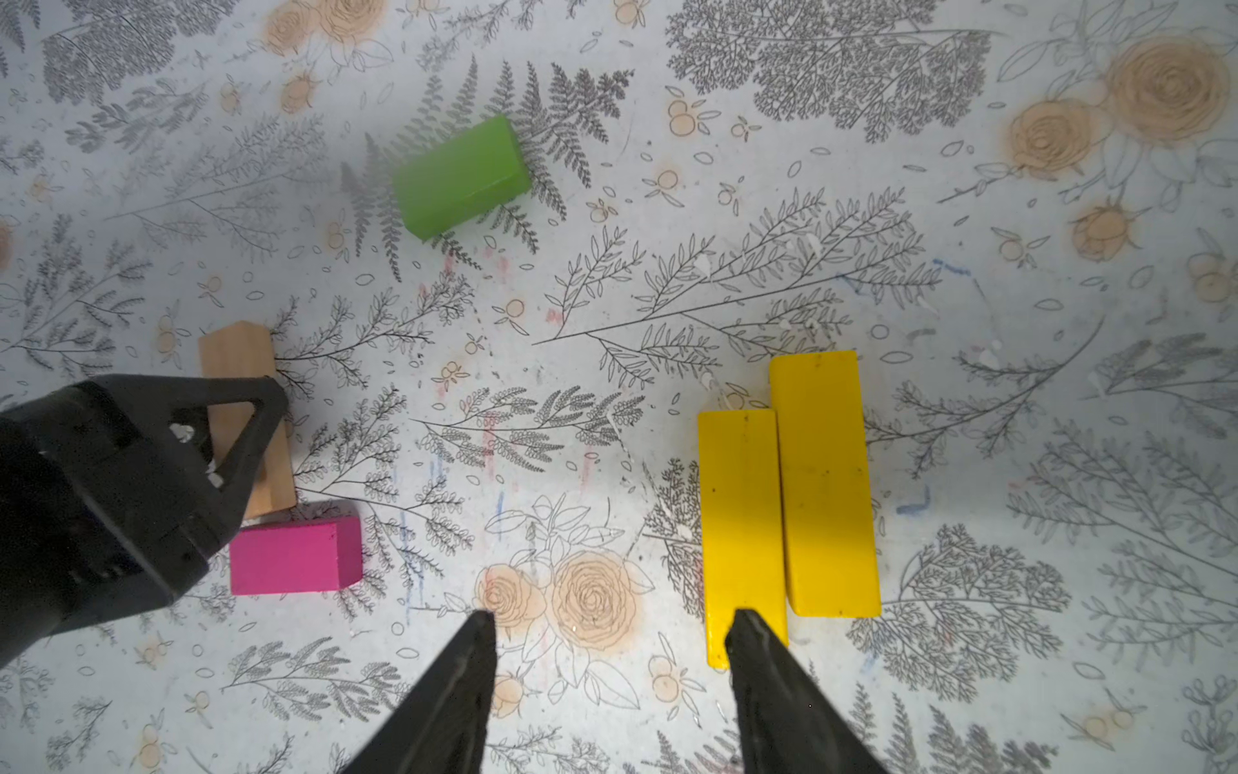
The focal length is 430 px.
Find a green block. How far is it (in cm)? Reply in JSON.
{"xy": [458, 178], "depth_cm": 19.9}
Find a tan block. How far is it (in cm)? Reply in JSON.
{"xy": [237, 362], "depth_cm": 21.7}
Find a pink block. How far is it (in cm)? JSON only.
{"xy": [295, 556], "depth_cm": 19.9}
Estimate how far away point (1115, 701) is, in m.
0.152
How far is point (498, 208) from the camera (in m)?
0.212
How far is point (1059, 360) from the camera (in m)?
0.162
